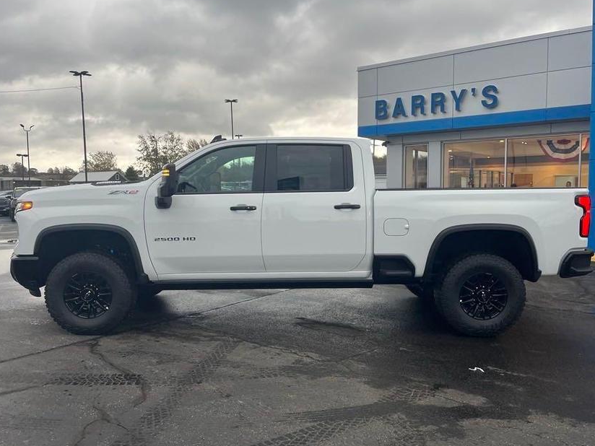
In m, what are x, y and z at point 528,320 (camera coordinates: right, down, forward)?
(2.76, 1.17, 6.49)

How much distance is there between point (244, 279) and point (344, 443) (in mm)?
2615

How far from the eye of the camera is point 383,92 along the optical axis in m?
17.3

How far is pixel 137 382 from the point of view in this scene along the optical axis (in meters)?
4.44

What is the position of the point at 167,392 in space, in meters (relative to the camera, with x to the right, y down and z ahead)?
(-1.01, 1.32, 4.20)

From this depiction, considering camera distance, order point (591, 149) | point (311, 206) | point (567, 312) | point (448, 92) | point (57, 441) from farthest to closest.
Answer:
1. point (448, 92)
2. point (591, 149)
3. point (567, 312)
4. point (311, 206)
5. point (57, 441)

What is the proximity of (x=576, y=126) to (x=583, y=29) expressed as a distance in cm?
243

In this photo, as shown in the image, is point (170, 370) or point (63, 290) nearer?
point (170, 370)

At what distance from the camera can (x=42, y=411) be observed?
12.6 ft

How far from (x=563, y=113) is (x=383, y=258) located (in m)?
10.7

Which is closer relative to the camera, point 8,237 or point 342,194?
point 342,194

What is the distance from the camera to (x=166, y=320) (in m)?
6.52

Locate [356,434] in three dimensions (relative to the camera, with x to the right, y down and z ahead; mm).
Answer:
(383, 1375, 3520)

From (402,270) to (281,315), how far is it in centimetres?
182

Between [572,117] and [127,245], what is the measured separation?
12.3 meters

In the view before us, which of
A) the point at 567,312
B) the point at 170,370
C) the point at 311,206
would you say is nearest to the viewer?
the point at 170,370

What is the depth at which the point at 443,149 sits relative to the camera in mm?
17006

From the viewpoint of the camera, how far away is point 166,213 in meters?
5.65

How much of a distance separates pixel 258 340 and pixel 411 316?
83.5 inches

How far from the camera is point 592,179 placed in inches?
461

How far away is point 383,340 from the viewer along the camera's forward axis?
5672mm

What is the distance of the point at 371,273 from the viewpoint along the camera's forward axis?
5.76m

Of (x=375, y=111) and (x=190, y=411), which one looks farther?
(x=375, y=111)
